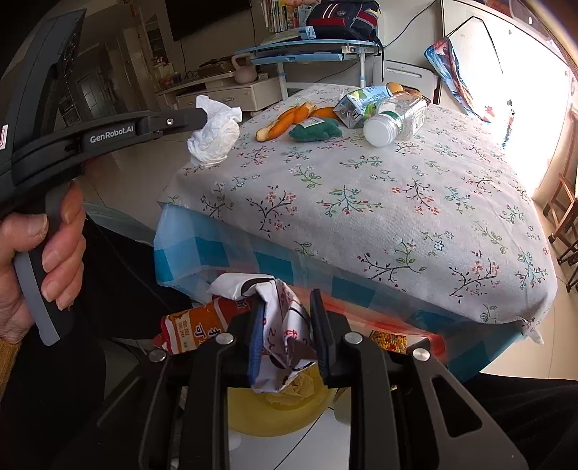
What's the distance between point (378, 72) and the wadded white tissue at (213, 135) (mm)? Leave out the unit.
1199
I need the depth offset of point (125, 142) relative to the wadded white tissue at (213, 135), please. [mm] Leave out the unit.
-79
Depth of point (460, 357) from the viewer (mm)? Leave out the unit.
179
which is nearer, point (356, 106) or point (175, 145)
point (356, 106)
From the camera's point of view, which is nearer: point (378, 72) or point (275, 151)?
point (275, 151)
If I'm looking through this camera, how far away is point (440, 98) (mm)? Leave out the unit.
760
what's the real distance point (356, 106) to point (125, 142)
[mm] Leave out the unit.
288
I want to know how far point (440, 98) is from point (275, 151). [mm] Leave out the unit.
1128
